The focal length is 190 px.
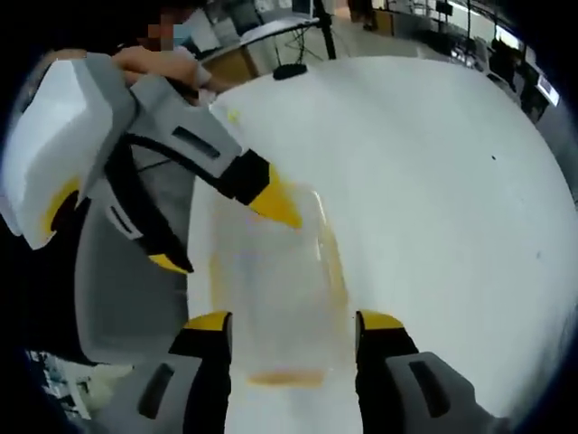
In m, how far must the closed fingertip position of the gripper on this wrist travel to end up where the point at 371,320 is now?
0.054

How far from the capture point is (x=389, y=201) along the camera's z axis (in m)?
0.226

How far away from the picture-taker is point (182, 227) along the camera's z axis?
12.15 inches

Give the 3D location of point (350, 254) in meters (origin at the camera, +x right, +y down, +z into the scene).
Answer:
(0.070, 0.037, 0.215)

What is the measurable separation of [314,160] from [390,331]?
0.842ft

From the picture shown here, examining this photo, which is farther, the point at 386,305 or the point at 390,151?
the point at 390,151

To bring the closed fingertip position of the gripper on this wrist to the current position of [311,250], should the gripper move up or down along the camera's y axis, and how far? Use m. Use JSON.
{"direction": "up", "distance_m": 0.022}

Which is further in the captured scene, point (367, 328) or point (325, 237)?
point (325, 237)

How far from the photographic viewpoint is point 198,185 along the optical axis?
0.331m

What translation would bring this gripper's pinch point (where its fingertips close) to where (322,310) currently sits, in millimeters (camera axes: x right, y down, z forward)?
(24, 44, 71)

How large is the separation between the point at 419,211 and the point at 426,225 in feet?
0.072

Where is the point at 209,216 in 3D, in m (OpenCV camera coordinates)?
(-0.136, -0.010, 0.295)

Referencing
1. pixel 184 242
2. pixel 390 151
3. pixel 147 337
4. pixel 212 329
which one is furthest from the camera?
pixel 184 242

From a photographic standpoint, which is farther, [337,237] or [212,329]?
[337,237]

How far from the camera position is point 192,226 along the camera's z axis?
29.8 centimetres

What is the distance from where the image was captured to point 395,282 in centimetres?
18.8

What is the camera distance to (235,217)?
0.279 m

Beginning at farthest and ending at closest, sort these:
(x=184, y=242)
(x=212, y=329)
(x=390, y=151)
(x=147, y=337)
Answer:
1. (x=184, y=242)
2. (x=390, y=151)
3. (x=147, y=337)
4. (x=212, y=329)

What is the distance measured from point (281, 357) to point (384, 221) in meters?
0.208

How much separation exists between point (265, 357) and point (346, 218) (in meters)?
0.203

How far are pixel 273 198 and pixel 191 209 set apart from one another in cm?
29.8

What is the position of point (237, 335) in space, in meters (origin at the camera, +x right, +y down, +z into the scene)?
(-0.071, 0.147, 0.210)

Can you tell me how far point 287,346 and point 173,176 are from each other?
1.154 feet

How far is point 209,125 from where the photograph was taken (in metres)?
0.070

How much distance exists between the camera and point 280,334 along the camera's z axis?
199mm

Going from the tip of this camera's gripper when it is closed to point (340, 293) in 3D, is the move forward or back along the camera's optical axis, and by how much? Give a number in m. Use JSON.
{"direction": "forward", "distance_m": 0.074}

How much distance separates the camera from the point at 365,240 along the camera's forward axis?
0.216m
